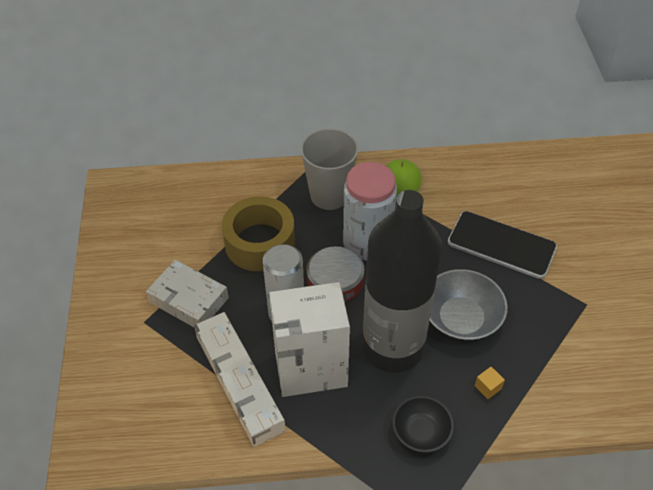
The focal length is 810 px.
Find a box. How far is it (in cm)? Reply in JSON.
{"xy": [187, 294], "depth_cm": 116.5}
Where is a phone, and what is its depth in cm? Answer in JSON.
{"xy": [503, 244], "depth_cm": 124.7}
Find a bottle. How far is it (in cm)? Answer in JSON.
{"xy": [400, 285], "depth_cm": 95.5}
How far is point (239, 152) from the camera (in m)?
2.267
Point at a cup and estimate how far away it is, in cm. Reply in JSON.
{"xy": [328, 155], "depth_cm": 129.8}
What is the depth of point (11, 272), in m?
2.011
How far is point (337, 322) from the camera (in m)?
0.988
